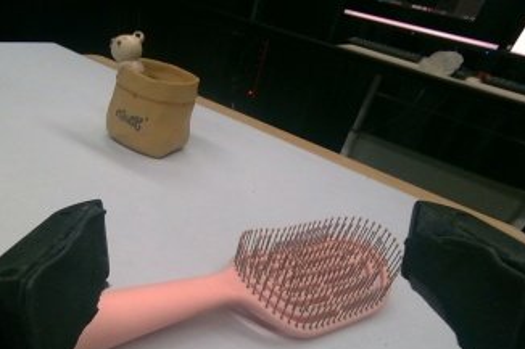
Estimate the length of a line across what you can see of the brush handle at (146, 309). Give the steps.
Real size ≈ 2.3 cm
Opposite edges: (138, 287), (154, 330)
Size in the image = √((154 - 138)² + (330 - 287)²) = 46 px
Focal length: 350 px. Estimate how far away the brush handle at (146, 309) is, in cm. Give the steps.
Depth = focal length × real size / size in the image = 350 × 2.3 / 46 = 17.5 cm
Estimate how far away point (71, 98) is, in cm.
43.2
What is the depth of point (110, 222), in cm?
24.9
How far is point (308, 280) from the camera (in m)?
0.225
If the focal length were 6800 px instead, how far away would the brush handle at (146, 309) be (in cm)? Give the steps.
Depth = focal length × real size / size in the image = 6800 × 2.3 / 46 = 340.0 cm
